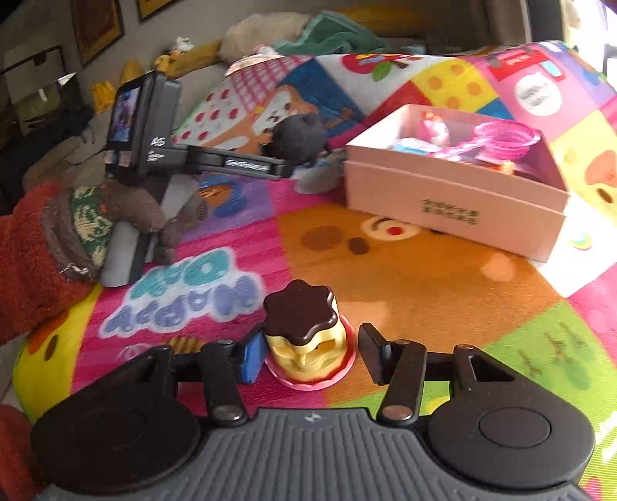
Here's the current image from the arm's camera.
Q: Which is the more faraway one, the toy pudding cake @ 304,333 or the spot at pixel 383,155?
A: The more distant is the spot at pixel 383,155.
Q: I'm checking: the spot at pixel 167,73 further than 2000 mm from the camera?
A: nope
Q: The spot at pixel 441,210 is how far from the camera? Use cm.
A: The spot at pixel 441,210 sits about 22.2 cm away.
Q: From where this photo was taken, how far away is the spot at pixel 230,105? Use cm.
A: Estimated at 58.5 cm.
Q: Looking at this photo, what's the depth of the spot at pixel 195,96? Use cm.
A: Maybe 114.1 cm.
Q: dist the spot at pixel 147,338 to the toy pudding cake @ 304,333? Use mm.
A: Roughly 150 mm.
